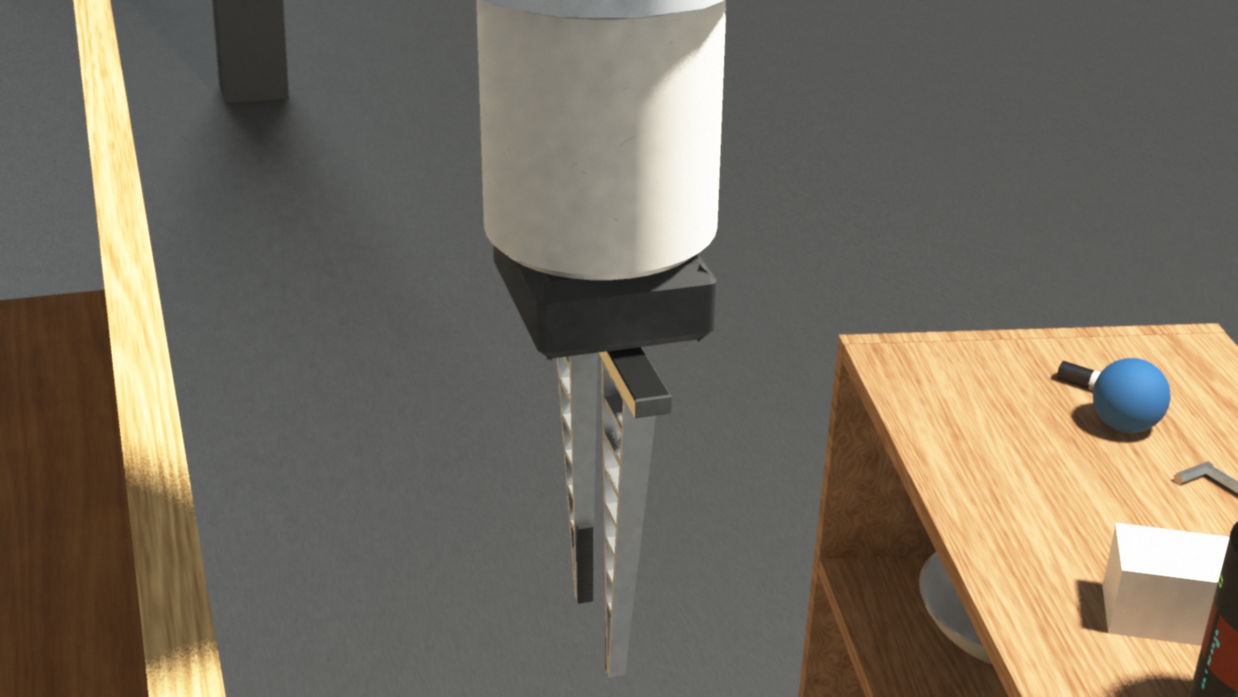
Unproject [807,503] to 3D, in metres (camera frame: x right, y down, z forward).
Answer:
(0.284, 0.233, 2.562)

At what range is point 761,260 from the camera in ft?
10.799

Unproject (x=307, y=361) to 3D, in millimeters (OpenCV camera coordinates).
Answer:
(-527, 22, 2884)

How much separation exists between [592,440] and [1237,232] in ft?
10.559

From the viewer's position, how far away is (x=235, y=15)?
3.813 metres

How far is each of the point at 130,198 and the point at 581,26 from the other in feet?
1.270

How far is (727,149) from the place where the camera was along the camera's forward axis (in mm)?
3782

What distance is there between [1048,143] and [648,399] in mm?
3591

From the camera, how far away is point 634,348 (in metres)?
0.481

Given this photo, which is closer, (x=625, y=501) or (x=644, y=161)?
(x=644, y=161)

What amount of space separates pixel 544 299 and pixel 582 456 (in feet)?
0.329

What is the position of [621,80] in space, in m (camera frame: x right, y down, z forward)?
(0.001, -0.068, 0.434)

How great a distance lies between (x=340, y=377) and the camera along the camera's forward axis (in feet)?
9.320

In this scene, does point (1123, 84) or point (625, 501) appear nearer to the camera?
point (625, 501)

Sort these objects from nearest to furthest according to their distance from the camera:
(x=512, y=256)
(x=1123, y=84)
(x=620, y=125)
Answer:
(x=620, y=125), (x=512, y=256), (x=1123, y=84)

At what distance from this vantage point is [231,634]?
7.359ft

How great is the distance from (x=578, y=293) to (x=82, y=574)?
69.7 centimetres

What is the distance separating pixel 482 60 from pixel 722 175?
321.9 cm

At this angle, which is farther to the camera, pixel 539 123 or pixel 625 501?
pixel 625 501

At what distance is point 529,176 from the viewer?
45.2cm

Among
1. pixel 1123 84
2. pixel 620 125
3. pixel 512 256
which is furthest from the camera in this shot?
pixel 1123 84

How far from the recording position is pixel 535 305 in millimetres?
465

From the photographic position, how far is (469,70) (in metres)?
4.165
